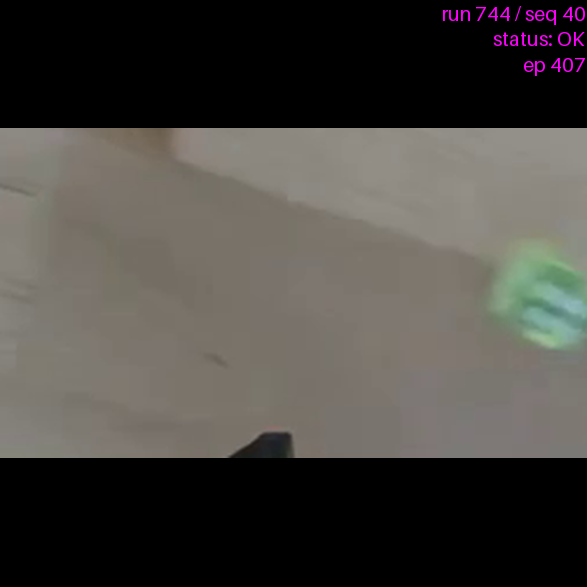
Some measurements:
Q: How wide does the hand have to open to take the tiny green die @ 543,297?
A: 0.7 inches
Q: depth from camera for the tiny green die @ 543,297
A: 5.9 inches
